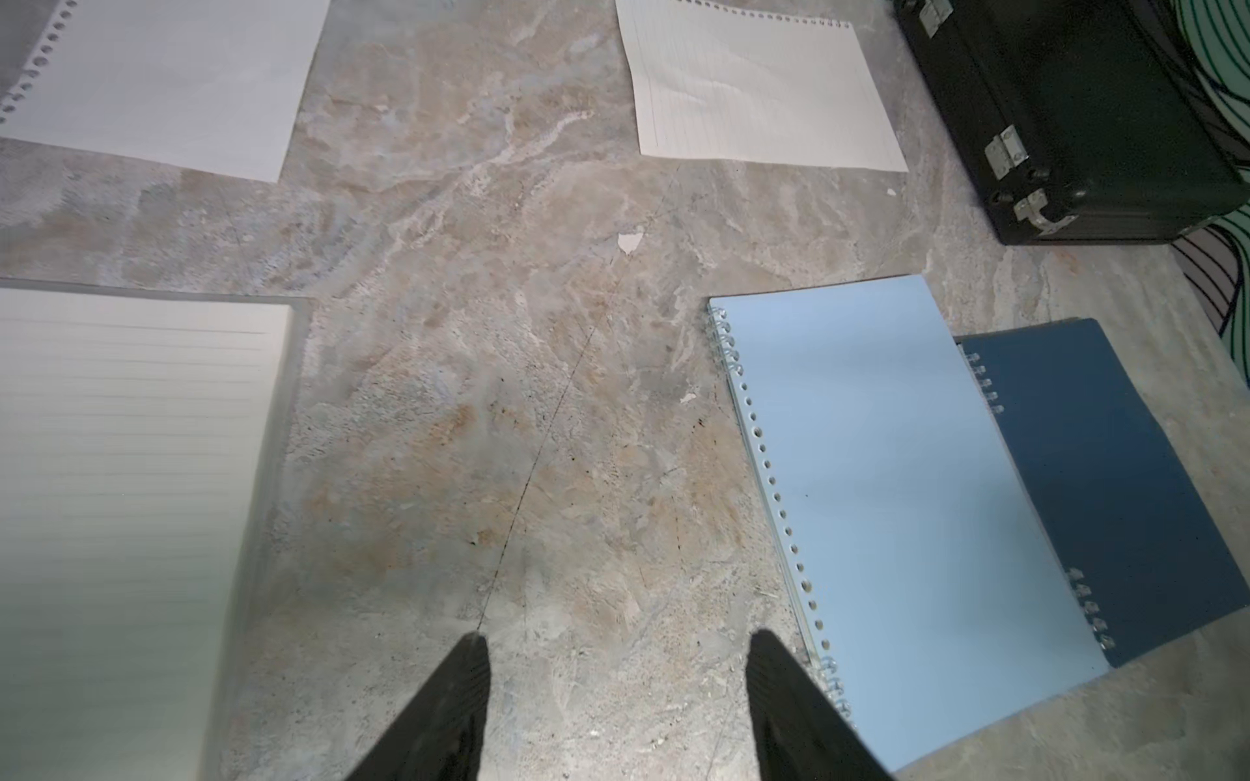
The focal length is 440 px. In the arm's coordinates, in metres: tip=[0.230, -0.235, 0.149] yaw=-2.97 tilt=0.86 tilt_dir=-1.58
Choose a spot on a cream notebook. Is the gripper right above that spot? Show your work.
Cream notebook: pixel (137, 383)
Spot straight below the gripper: (563, 606)
Offset right in the picture ≈ -0.218 m
Offset up in the picture ≈ 0.099 m
Picture right, in the arm's axes = (cos(yaw), sin(yaw)) = (cos(-2.97), sin(-2.97)) = (-0.985, -0.171)
Picture up, in the arm's axes = (-sin(yaw), cos(yaw)) = (0.171, -0.985)
Move = offset right × picture right + offset up × picture up = -0.218 × (-0.985, -0.171) + 0.099 × (0.171, -0.985) = (0.232, -0.060) m
Target = tip + move = (0.230, -0.235) + (0.232, -0.060) = (0.462, -0.295) m
Length of the move = √(0.232² + (-0.060)²) = 0.240 m
Lined up (within 0.02 m)? 0.240 ≥ 0.02, so no
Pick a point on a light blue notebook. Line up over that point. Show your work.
Light blue notebook: pixel (944, 622)
Spot straight below the gripper: (563, 606)
Offset right in the picture ≈ 0.227 m
Offset up in the picture ≈ -0.012 m
Picture right, in the arm's axes = (cos(yaw), sin(yaw)) = (cos(-2.97), sin(-2.97)) = (-0.985, -0.171)
Picture up, in the arm's axes = (-sin(yaw), cos(yaw)) = (0.171, -0.985)
Move = offset right × picture right + offset up × picture up = 0.227 × (-0.985, -0.171) + (-0.012) × (0.171, -0.985) = (-0.226, -0.027) m
Target = tip + move = (0.230, -0.235) + (-0.226, -0.027) = (0.004, -0.262) m
Length of the move = √((-0.226)² + (-0.027)²) = 0.228 m
Already lined up (within 0.02 m)? 0.228 ≥ 0.02, so no
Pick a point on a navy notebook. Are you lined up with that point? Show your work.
Navy notebook: pixel (1135, 587)
Spot straight below the gripper: (563, 606)
Offset right in the picture ≈ 0.377 m
Offset up in the picture ≈ 0.006 m
Picture right, in the arm's axes = (cos(yaw), sin(yaw)) = (cos(-2.97), sin(-2.97)) = (-0.985, -0.171)
Picture up, in the arm's axes = (-sin(yaw), cos(yaw)) = (0.171, -0.985)
Move = offset right × picture right + offset up × picture up = 0.377 × (-0.985, -0.171) + 0.006 × (0.171, -0.985) = (-0.370, -0.070) m
Target = tip + move = (0.230, -0.235) + (-0.370, -0.070) = (-0.140, -0.305) m
Length of the move = √((-0.370)² + (-0.070)²) = 0.377 m
Lined up (within 0.02 m)? 0.377 ≥ 0.02, so no
